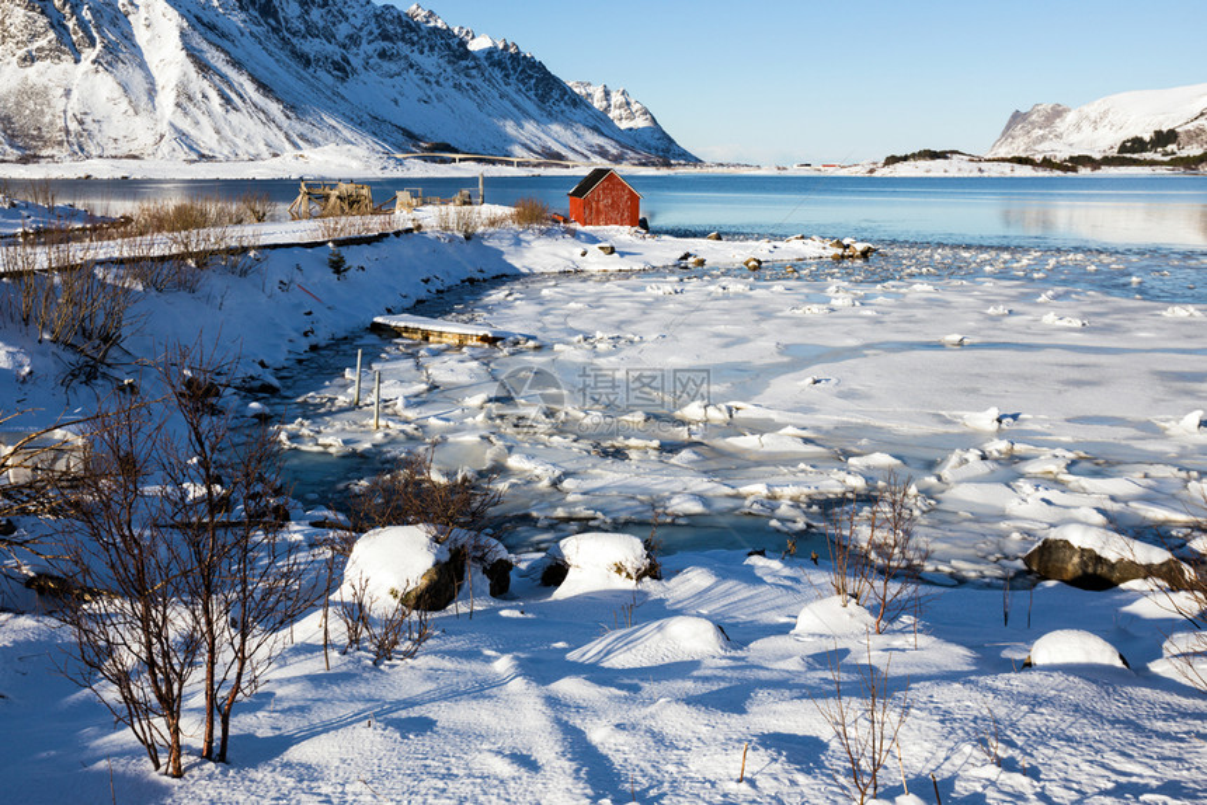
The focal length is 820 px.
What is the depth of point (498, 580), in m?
5.84
